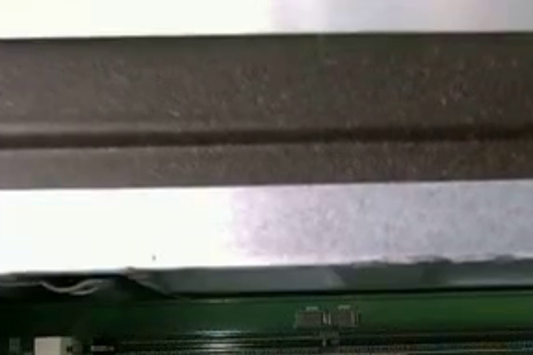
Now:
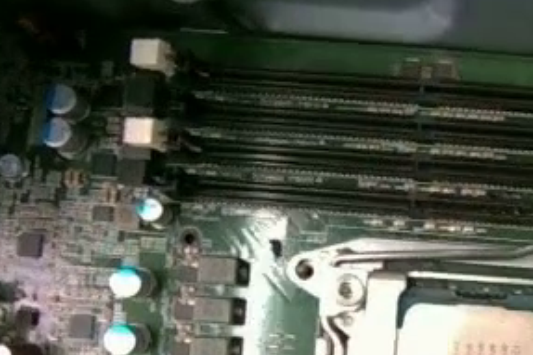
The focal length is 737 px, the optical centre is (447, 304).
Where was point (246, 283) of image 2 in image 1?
out of view
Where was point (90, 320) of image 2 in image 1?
out of view
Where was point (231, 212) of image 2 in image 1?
out of view
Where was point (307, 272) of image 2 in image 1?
out of view
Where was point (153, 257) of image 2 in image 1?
out of view
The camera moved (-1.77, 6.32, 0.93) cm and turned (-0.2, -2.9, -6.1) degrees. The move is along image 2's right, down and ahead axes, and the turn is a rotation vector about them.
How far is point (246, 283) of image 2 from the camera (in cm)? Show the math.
In image 1: out of view, so can't triangulate
Estimated depth ≈ 19.5 cm
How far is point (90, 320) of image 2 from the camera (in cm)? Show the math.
In image 1: out of view, so can't triangulate
Estimated depth ≈ 19.5 cm
